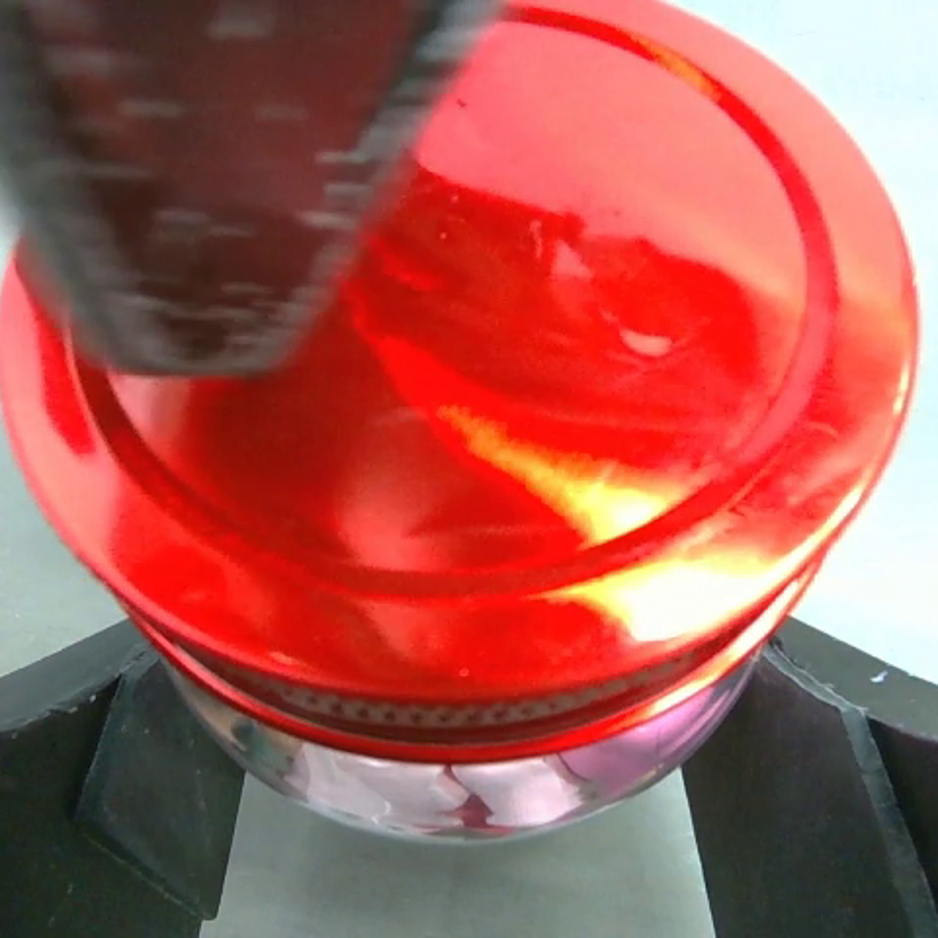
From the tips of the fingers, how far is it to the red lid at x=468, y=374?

9.9 centimetres

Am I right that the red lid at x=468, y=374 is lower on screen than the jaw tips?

no

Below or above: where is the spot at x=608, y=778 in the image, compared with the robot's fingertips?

below

